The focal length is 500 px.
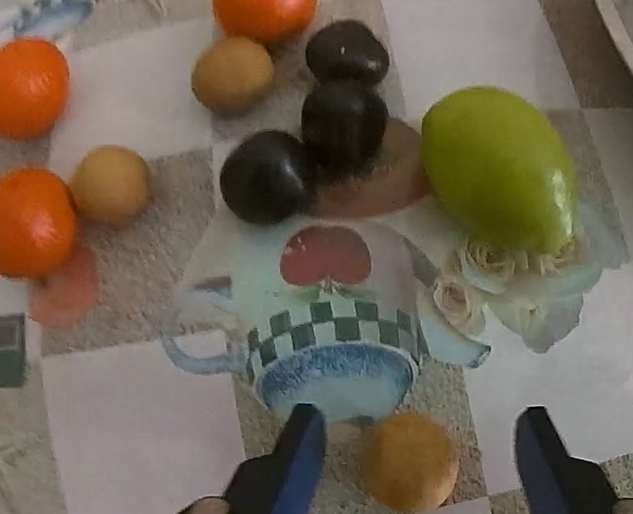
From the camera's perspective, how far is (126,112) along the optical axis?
167 millimetres

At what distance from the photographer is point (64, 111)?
6.69 inches

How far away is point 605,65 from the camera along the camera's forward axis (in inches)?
6.36

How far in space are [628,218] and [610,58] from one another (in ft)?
0.238

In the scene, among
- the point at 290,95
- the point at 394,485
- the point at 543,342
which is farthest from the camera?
the point at 290,95

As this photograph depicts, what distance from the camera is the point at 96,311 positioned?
0.146m

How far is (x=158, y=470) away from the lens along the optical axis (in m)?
0.132

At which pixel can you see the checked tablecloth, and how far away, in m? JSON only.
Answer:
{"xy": [447, 42], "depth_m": 0.167}

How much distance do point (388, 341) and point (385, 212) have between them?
39mm

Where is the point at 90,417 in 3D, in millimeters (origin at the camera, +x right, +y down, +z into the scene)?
(-72, 47, 137)

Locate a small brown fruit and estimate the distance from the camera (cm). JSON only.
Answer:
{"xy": [411, 462], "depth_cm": 11.2}

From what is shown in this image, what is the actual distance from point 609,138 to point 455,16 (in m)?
0.075

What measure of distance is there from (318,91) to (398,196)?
41 millimetres

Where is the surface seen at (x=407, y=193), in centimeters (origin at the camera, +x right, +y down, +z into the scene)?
(2.8, -2.0, 15.0)

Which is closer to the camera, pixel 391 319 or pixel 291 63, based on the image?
pixel 391 319

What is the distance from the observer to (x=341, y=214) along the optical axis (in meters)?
0.149

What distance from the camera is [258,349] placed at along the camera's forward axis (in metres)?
0.139

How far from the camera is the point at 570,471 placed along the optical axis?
0.078 m

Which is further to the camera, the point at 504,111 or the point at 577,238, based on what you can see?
the point at 577,238
